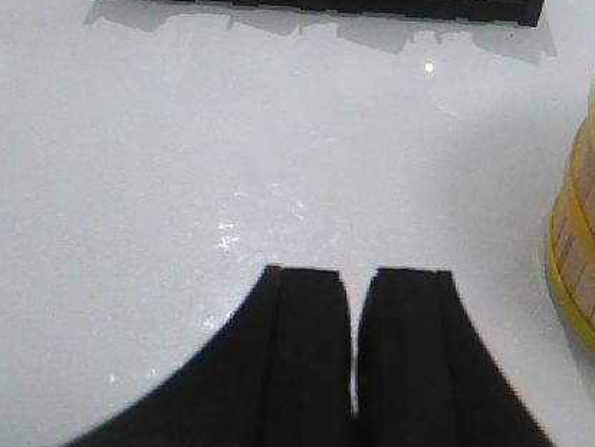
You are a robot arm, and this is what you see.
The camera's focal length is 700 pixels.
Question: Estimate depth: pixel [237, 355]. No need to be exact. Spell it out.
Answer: Nine centimetres.

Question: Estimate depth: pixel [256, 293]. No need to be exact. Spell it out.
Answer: Eleven centimetres.

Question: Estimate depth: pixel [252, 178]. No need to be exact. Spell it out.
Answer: Fifty centimetres.

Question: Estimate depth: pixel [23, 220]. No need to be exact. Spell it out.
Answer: Forty-seven centimetres.

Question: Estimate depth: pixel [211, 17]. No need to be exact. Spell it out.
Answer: Sixty-two centimetres.

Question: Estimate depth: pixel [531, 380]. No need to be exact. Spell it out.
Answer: Forty centimetres.

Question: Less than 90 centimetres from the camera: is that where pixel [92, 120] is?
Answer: Yes.

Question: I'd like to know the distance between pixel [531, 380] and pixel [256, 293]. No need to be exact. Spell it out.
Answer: Thirty-three centimetres.

